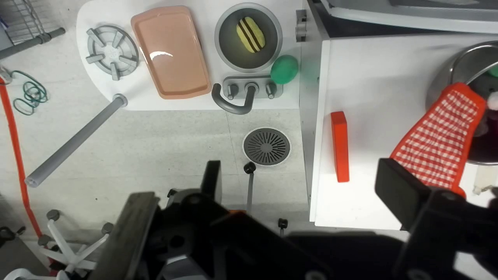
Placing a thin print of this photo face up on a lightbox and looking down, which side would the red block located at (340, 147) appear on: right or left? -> Right.
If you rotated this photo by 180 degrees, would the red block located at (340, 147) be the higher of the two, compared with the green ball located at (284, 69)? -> Yes.
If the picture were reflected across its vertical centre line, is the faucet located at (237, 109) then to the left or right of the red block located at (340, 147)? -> Right.
